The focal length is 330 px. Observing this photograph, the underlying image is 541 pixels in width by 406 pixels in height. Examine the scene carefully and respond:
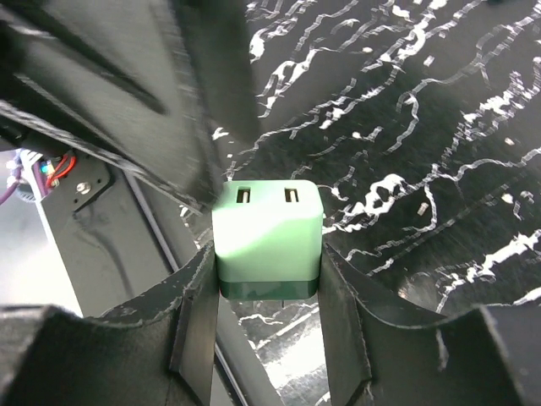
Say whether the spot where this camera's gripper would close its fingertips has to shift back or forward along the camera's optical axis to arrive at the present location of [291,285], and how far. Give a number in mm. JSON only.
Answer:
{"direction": "back", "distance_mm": 22}

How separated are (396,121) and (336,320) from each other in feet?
0.838

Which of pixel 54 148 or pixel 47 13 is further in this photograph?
pixel 54 148

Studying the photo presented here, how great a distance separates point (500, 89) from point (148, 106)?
1.010 feet

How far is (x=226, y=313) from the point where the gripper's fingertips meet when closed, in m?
0.203

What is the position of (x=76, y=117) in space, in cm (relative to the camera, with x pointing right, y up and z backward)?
(-5.8, 2.6, -9.6)

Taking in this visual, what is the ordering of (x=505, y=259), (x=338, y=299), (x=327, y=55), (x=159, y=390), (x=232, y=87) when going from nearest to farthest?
(x=159, y=390)
(x=338, y=299)
(x=232, y=87)
(x=505, y=259)
(x=327, y=55)

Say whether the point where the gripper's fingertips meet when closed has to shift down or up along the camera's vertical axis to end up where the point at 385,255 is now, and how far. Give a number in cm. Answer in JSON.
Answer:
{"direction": "down", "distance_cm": 2.4}

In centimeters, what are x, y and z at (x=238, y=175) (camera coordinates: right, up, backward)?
(-3.7, 3.3, -34.7)

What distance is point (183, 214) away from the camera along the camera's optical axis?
36.2 centimetres

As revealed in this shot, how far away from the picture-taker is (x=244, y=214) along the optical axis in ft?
0.374

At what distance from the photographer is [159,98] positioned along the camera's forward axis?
93mm

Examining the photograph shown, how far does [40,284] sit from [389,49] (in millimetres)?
478

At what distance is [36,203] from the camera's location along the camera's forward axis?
0.430 meters

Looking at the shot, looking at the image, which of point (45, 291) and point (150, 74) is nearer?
point (150, 74)

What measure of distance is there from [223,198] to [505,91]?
0.941 feet

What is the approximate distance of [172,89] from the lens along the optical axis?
3.56 inches

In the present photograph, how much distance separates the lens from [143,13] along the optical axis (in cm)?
8.1

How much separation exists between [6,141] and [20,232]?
0.149 meters

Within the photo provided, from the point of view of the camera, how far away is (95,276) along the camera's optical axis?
378 millimetres

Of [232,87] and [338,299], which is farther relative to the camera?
[232,87]

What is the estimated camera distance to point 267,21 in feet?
1.215

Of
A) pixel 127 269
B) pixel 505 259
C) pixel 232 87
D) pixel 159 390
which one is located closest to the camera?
pixel 159 390

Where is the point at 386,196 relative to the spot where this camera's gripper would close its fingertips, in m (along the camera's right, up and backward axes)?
(0.103, 0.028, -0.148)

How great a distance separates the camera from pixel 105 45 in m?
0.085

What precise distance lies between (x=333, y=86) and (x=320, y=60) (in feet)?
0.112

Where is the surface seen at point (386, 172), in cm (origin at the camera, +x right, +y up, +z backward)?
(10.3, 3.1, -30.1)
